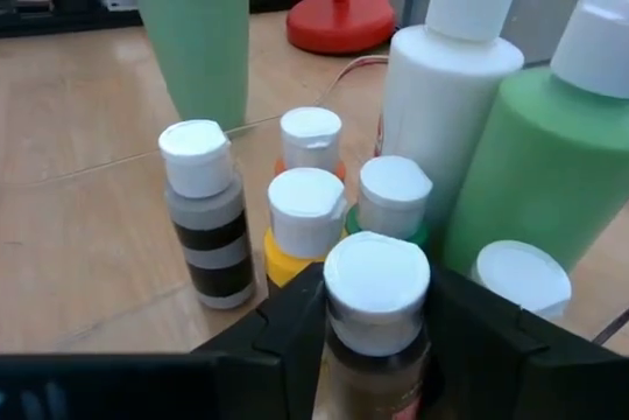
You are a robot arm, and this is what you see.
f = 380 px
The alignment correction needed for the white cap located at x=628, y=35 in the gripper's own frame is 54 millimetres to the right and 63 millimetres up.
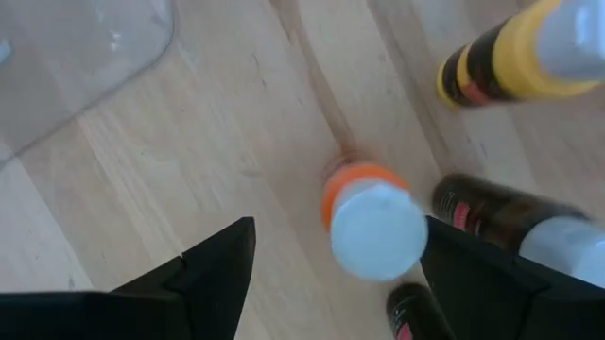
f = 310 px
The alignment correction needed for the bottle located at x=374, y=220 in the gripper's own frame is 9 millimetres to the right and 14 millimetres up.
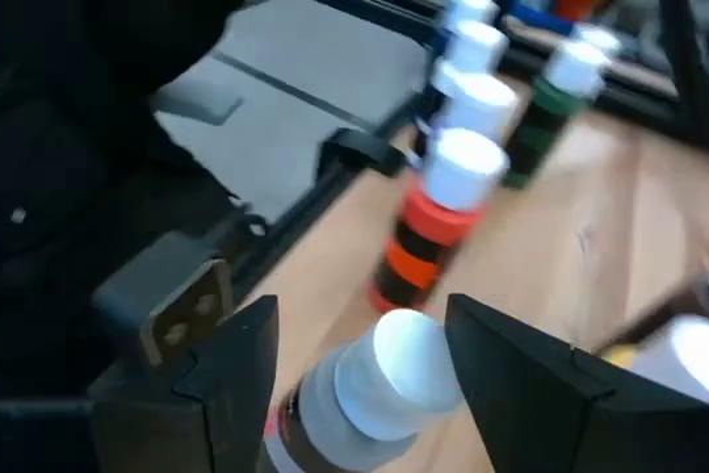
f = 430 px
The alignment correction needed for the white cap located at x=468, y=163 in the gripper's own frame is 44 millimetres to the right and 27 millimetres up.
